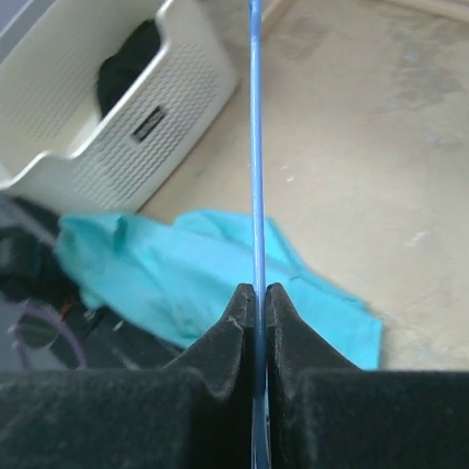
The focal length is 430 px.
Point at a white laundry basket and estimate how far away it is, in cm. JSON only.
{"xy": [23, 127], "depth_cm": 71.6}
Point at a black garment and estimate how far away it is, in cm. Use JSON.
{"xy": [121, 68], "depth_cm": 65.0}
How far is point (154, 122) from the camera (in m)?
0.586
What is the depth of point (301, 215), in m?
0.570
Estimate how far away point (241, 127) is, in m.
0.659
